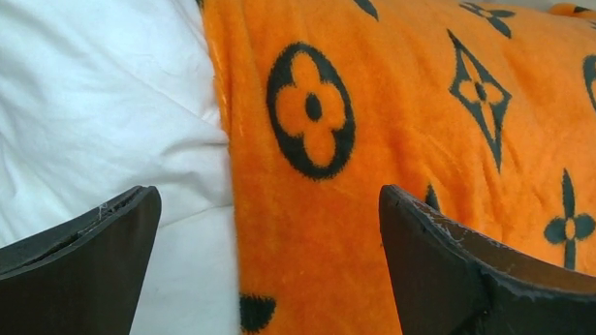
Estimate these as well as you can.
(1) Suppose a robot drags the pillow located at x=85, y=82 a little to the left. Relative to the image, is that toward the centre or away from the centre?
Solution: Away from the centre.
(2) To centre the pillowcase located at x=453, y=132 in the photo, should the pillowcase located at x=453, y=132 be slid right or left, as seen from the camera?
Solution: Left.
